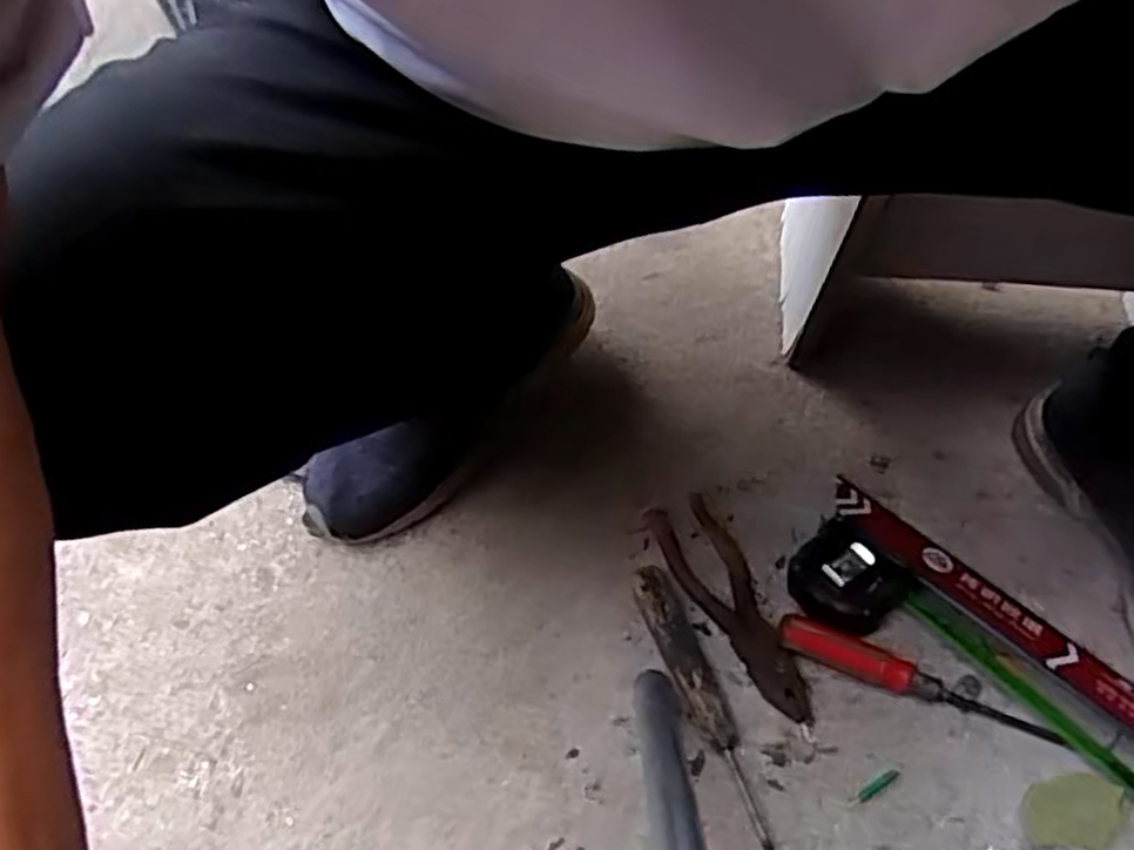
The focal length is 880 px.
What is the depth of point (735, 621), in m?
0.607
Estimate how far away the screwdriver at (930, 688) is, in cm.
57.4
